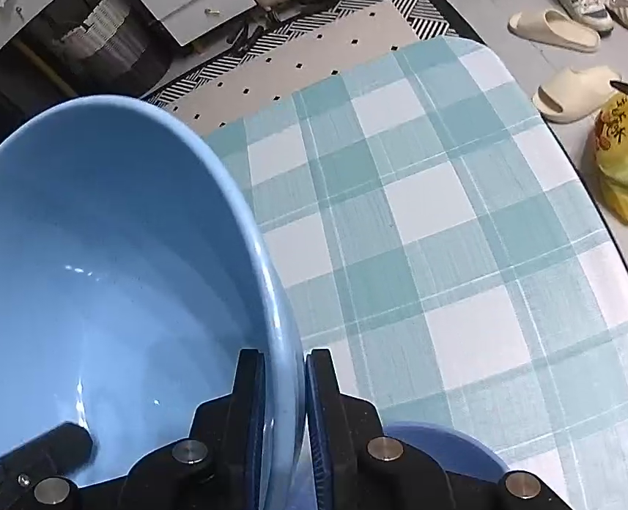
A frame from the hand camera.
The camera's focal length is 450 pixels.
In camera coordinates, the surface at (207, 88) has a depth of 153 cm.
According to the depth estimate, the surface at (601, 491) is 28 cm from the camera.
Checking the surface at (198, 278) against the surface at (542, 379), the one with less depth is the surface at (198, 278).
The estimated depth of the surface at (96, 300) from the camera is 19 cm.
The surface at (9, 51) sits 158 cm from the camera.
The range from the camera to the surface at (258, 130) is 63 cm.
